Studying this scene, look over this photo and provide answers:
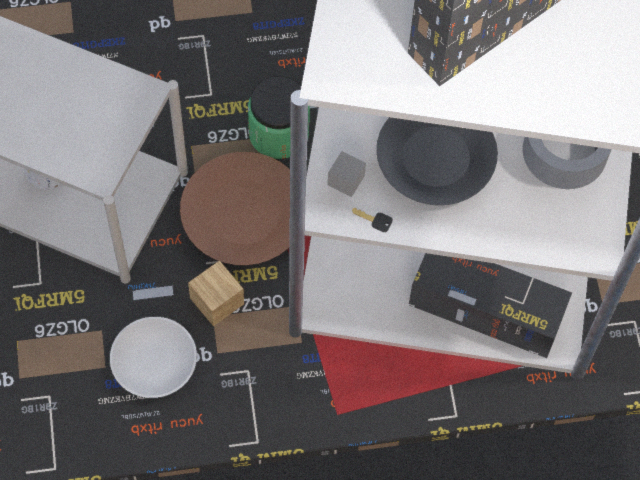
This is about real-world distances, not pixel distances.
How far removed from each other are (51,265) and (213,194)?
255 millimetres

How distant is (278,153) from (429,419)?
0.453m

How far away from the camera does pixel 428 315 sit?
2325 millimetres

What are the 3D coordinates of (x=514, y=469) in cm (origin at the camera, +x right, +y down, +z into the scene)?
(37.7, 44.5, 320.6)

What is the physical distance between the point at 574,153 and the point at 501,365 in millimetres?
372

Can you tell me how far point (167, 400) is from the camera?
2.277m

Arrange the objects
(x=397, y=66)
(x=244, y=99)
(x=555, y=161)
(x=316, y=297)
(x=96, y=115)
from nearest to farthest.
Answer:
1. (x=397, y=66)
2. (x=555, y=161)
3. (x=96, y=115)
4. (x=316, y=297)
5. (x=244, y=99)

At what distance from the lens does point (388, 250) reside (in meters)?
2.366

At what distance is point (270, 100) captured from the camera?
2.366 m

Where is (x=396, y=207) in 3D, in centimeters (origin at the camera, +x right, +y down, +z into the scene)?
(9.4, -4.0, 203.9)

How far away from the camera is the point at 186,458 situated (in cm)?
224.3

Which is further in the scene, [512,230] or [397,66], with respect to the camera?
[512,230]

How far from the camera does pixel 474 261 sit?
227.9 cm

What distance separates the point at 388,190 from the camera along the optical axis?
204.8 centimetres

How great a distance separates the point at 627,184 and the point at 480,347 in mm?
366

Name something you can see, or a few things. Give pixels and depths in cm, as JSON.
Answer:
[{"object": "block", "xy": [346, 174], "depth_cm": 201.8}, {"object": "jar", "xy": [272, 116], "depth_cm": 235.5}]

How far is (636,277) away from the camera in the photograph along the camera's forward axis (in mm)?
2371

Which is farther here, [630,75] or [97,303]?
[97,303]
